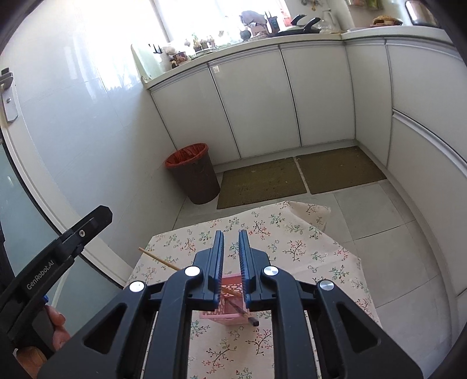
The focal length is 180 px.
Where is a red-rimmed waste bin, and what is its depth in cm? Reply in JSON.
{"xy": [190, 166], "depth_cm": 89.9}
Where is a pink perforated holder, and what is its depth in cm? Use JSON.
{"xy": [224, 315], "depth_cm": 22.4}
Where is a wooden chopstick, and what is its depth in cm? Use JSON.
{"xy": [229, 291], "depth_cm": 28.8}
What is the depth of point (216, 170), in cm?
126.6
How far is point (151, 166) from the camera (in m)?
0.89
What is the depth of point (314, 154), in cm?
110.4
